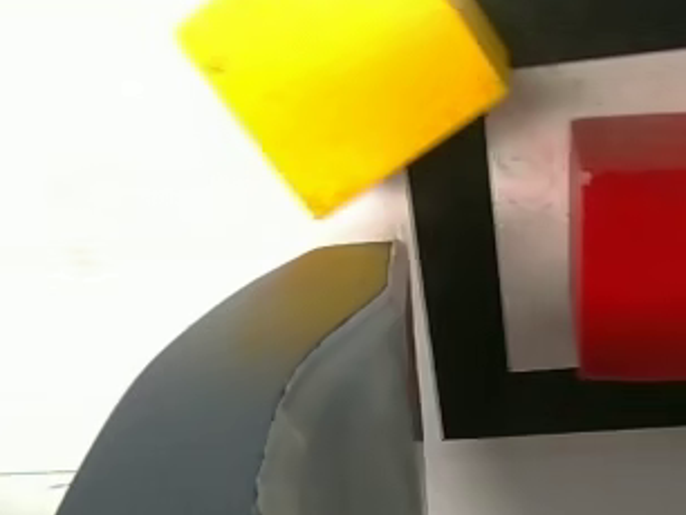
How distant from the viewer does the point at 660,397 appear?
201 millimetres

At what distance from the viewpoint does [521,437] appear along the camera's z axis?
211 millimetres

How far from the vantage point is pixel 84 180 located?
0.204m

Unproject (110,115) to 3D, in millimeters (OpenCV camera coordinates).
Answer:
(-50, -31, 197)

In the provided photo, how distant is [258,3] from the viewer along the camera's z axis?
0.142 m

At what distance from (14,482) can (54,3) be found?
130mm

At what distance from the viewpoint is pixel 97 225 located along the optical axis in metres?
0.208

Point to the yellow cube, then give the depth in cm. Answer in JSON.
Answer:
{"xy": [346, 41], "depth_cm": 14.2}

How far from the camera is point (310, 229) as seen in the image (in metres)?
0.199

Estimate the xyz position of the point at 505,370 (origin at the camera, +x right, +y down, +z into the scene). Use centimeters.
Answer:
(3.9, 2.7, 20.5)

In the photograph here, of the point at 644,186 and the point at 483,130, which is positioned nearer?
the point at 644,186

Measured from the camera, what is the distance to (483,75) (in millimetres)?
140

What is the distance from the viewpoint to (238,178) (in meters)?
0.198

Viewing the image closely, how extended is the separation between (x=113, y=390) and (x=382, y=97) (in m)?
0.120

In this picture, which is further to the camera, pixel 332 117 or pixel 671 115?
pixel 671 115

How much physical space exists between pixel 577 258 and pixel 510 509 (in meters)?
0.090

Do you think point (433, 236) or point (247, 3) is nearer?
point (247, 3)

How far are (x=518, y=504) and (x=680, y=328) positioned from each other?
87 mm
